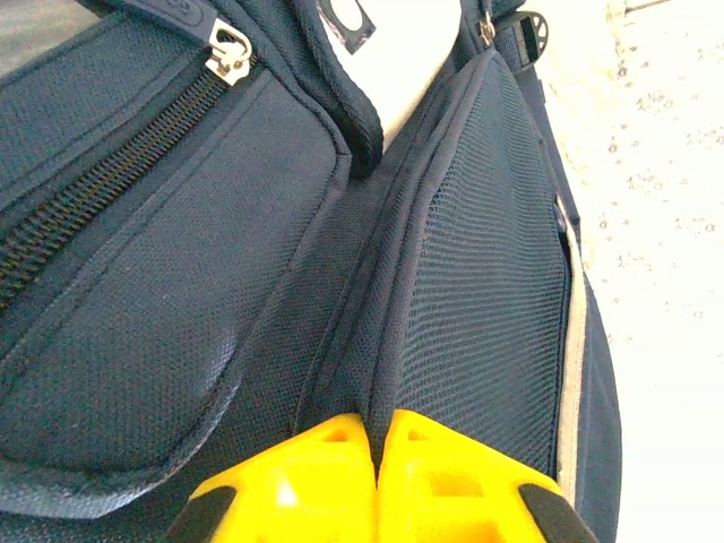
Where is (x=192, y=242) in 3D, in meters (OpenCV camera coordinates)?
(-0.039, -0.007, 0.104)

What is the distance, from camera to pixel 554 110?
0.457m

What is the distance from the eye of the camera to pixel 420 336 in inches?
4.45

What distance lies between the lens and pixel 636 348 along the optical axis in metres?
0.635

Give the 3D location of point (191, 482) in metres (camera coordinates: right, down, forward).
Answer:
(-0.036, 0.046, 0.096)

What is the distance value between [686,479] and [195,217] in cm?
74.5

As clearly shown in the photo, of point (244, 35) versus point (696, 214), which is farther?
point (696, 214)

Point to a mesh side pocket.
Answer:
(487, 284)

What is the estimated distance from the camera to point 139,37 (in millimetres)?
104

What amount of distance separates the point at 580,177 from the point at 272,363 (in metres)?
0.527

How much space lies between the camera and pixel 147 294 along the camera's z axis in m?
0.095

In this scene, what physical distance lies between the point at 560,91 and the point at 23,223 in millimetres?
502

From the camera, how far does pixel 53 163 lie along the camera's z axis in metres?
0.087

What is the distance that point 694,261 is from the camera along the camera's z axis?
597 millimetres

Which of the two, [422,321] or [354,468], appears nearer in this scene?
[354,468]

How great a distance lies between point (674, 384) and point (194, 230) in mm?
708

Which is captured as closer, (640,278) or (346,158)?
(346,158)

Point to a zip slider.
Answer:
(232, 58)

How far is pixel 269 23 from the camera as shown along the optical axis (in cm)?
12.9
